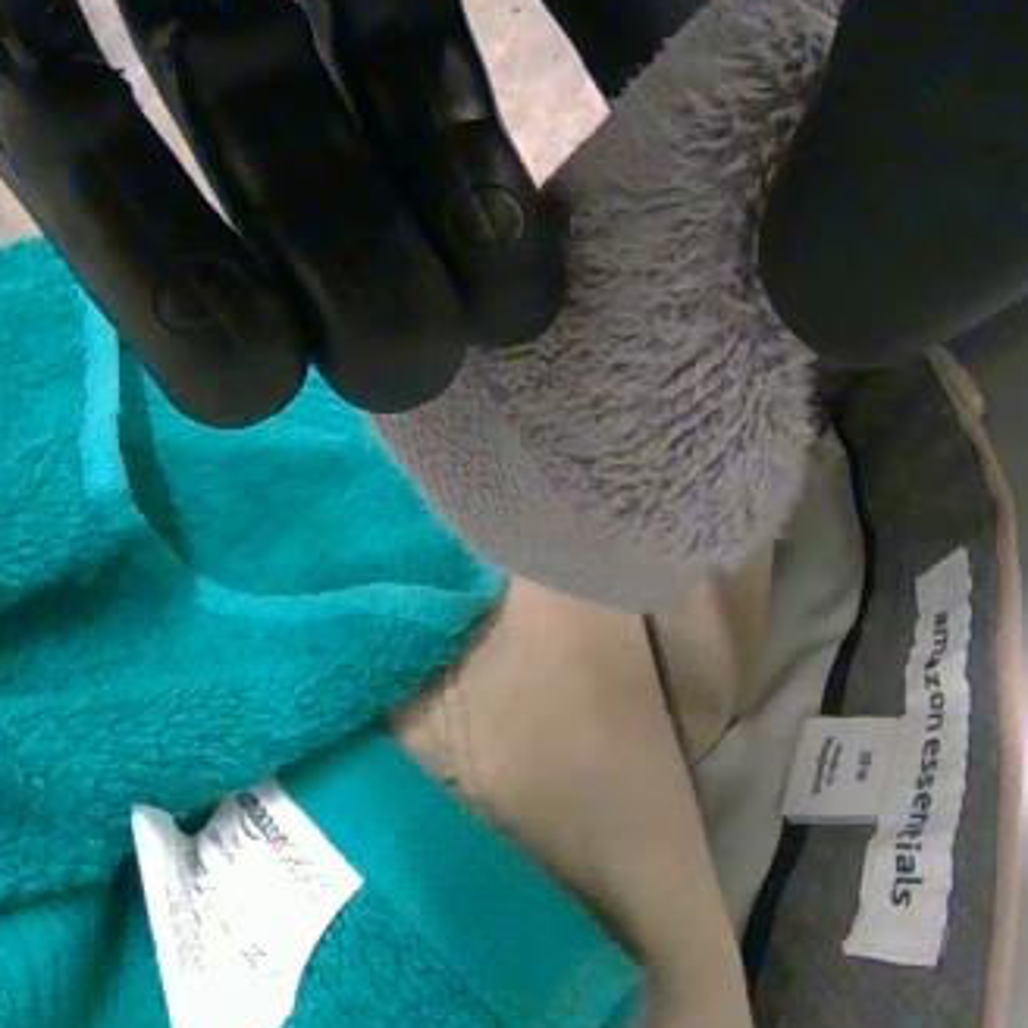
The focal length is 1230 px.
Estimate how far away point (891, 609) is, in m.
0.23
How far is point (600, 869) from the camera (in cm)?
19.4
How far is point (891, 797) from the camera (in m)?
0.20
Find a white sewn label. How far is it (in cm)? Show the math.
Pixel: (246, 891)
Endpoints: (235, 797), (279, 1024)
Size in the image = sqrt((279 - 235)^2 + (1024 - 797)^2) = 231 px
True size: about 4.0 cm
Depth = focal length * true size / size in the image = 1230 * 4.0 / 231 = 21.3 cm
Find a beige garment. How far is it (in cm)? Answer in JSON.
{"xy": [543, 728], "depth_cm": 21.0}
